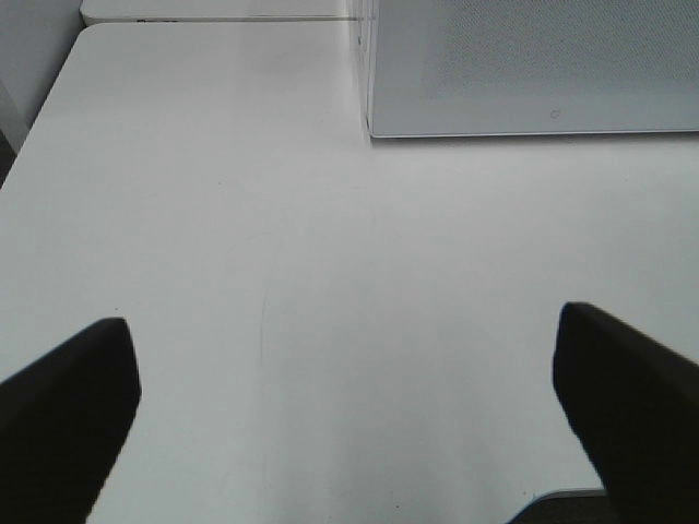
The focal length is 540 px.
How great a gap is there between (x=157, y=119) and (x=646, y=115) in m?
0.486

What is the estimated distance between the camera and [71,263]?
0.441 m

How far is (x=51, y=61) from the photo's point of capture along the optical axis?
2.063 feet

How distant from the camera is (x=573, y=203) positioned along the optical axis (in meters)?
0.484

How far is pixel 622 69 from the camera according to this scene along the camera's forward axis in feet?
1.585

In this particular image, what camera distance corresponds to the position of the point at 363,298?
420 millimetres

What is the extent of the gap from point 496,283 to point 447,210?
0.085 meters

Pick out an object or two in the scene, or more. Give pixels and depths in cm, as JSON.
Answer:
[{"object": "microwave", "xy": [524, 66], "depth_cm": 47.6}]

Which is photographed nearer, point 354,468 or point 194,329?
point 354,468

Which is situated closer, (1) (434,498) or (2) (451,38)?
(1) (434,498)

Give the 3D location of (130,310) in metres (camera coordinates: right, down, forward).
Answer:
(-0.165, 0.055, 0.411)

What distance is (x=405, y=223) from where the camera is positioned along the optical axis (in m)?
0.471

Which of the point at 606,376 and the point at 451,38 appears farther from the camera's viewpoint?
the point at 451,38

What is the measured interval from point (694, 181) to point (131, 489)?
52.3 centimetres

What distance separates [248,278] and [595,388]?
349mm

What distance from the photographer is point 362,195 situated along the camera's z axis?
0.493 m

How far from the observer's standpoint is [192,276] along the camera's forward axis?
1.419ft

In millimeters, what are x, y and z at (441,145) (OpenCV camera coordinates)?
(94, -92, 537)
